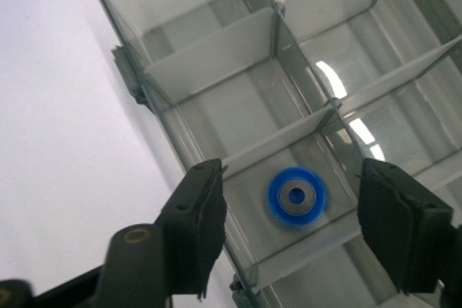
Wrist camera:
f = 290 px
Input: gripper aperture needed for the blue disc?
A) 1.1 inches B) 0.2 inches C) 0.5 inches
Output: A
